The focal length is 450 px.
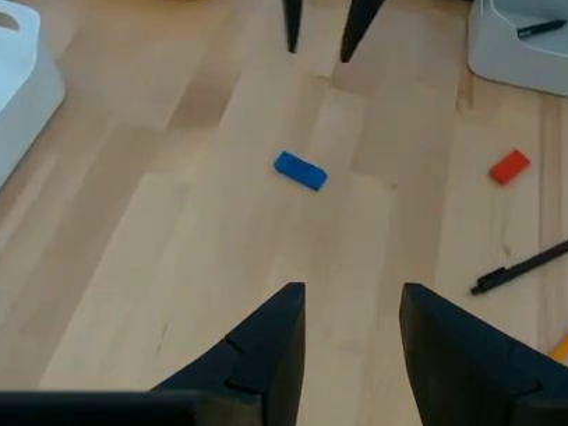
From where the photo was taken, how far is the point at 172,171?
0.435 meters

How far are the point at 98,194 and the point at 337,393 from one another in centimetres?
27.2

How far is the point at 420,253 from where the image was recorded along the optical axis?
402 millimetres

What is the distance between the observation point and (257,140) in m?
0.456

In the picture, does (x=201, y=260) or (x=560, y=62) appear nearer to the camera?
(x=201, y=260)

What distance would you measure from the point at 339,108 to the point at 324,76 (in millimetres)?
47

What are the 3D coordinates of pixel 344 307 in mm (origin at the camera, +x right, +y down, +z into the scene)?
(51, 80, 376)

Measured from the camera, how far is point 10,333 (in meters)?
0.359

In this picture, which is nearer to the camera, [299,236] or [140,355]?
[140,355]

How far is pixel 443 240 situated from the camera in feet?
1.342

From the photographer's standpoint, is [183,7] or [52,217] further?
[183,7]

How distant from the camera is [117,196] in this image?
421mm

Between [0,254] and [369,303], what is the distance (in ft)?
1.024

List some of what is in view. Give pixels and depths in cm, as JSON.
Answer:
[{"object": "blue eraser", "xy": [300, 172], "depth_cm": 43.5}]

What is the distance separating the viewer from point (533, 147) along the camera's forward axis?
46.6 centimetres

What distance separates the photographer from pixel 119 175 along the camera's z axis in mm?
431

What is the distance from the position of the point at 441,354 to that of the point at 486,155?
0.431 m

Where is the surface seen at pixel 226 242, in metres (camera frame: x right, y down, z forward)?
(-0.050, 0.026, 0.402)
